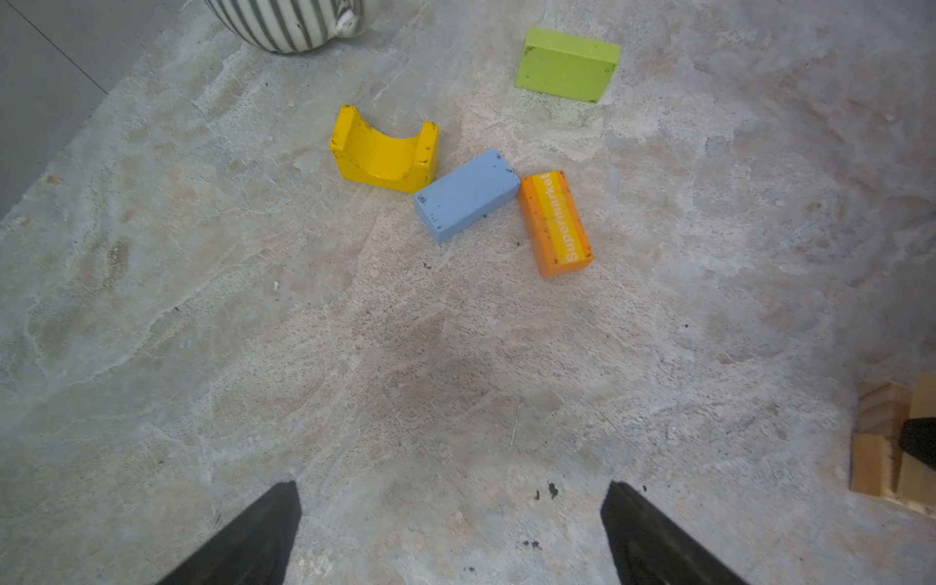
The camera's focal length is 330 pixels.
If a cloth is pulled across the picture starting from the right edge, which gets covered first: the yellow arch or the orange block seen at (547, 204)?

The orange block

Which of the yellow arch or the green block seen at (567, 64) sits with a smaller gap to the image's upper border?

The green block

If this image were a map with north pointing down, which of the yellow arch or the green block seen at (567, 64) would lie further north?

The yellow arch

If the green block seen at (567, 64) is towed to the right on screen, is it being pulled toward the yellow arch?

No

